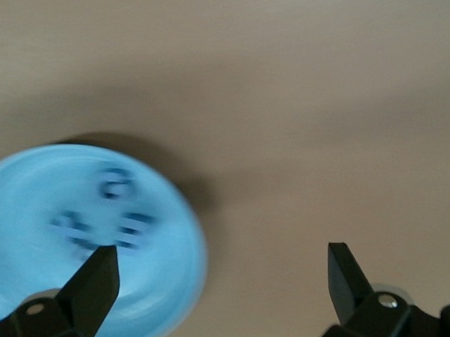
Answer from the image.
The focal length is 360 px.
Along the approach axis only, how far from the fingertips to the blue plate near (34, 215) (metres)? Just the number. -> 0.132
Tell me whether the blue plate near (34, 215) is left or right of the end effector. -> left
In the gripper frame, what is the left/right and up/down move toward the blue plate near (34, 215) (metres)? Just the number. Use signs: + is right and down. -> (-0.166, 0.036)
